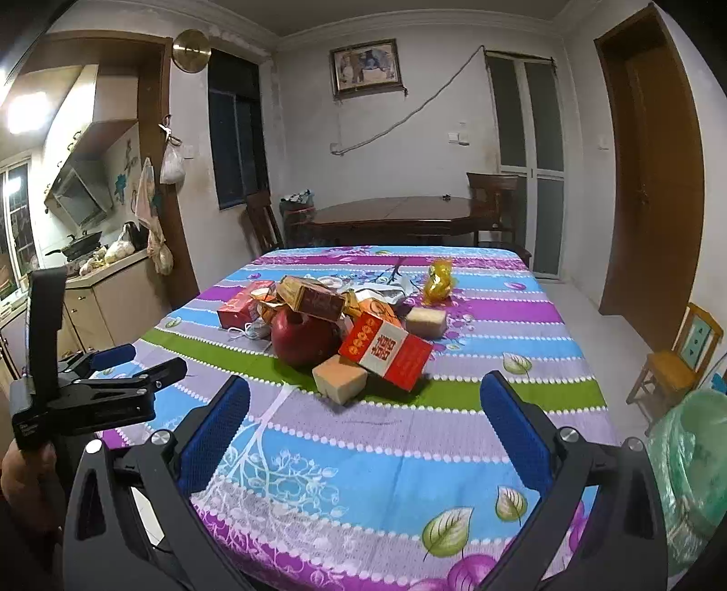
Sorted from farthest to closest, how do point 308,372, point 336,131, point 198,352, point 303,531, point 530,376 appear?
1. point 336,131
2. point 198,352
3. point 308,372
4. point 530,376
5. point 303,531

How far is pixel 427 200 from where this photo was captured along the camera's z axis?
1786mm

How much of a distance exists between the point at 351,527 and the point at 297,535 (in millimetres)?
42

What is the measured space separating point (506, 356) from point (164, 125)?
178.3 centimetres

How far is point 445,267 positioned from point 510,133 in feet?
6.772

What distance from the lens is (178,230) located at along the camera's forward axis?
1.272 m

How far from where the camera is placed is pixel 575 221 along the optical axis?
71.51 inches

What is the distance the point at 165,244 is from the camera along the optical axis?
128.3 cm

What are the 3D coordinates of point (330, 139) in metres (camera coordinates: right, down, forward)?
(-0.316, -1.397, 2.124)

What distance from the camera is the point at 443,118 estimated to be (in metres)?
1.812

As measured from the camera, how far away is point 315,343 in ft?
1.095

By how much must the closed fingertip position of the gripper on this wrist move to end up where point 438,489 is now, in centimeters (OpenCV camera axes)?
(5.6, 11.3, 4.9)

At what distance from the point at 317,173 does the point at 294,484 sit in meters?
2.495

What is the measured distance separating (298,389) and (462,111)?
2.305m

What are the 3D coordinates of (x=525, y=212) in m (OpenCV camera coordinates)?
(1.350, -0.752, 2.004)

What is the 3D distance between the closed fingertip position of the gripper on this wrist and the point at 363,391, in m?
0.178

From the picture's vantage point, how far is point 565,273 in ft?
6.744

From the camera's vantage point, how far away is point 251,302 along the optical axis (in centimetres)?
46.5

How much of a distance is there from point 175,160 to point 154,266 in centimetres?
66.5

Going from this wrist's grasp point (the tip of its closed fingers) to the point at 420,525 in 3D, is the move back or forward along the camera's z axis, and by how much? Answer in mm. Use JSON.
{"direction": "forward", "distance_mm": 23}

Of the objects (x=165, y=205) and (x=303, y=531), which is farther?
(x=165, y=205)

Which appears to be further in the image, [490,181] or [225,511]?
[490,181]

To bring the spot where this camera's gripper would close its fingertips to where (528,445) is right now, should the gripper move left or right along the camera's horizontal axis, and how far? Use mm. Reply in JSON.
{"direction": "right", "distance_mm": 48}

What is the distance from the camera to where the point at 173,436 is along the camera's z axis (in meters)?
0.061

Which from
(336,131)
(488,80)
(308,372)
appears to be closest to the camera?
(308,372)

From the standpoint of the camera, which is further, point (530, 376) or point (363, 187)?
point (363, 187)

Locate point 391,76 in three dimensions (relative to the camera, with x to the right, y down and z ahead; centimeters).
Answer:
(20.1, -181.4, 170.9)
